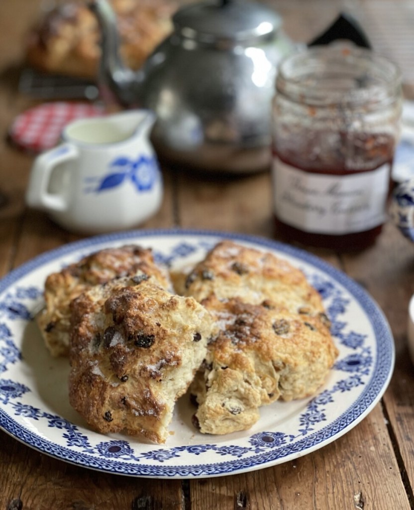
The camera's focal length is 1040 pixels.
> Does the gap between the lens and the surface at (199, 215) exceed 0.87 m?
No.
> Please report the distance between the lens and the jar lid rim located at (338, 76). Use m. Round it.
0.63 m, roughly.
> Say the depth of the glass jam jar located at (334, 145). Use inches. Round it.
The depth is 23 in.
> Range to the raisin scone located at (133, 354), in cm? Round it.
Depth: 46 cm.
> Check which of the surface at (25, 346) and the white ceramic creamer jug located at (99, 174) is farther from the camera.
It would be the white ceramic creamer jug located at (99, 174).
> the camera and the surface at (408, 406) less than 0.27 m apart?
No.
